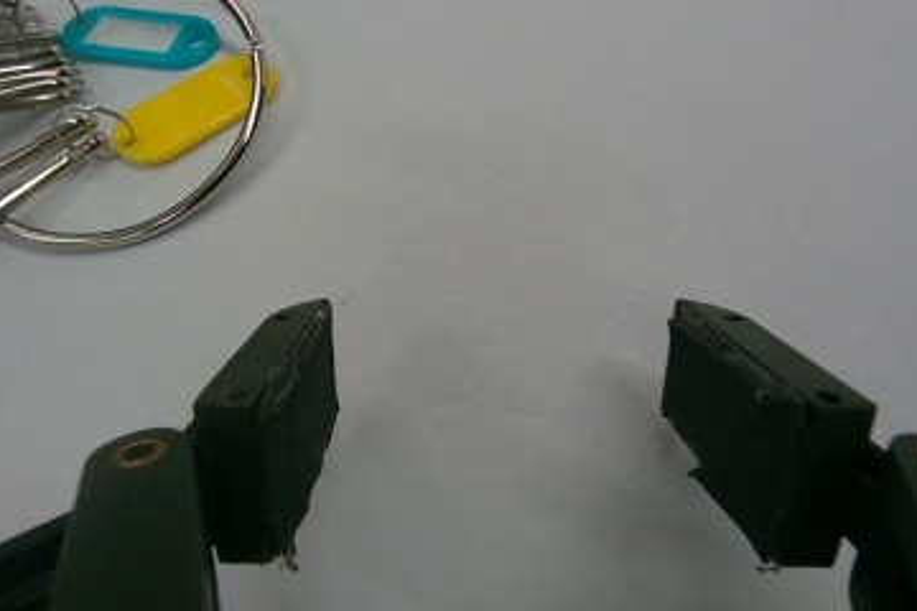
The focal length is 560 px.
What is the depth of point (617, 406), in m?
0.11
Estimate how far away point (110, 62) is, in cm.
16.5
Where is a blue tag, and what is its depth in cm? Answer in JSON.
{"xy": [197, 42], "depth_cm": 16.8}
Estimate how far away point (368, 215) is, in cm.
13.7
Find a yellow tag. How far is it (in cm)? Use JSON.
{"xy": [182, 118], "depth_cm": 14.9}
